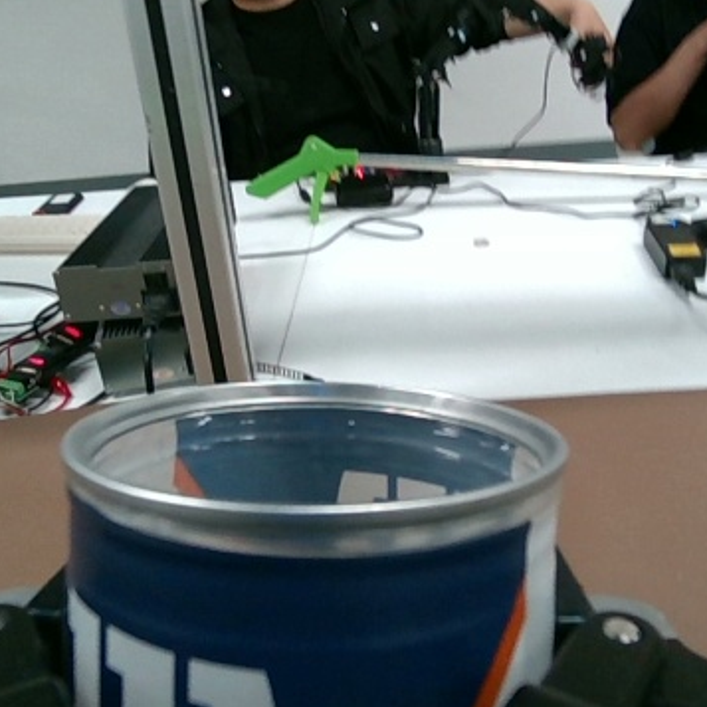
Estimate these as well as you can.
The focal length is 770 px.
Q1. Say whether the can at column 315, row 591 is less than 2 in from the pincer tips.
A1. No.

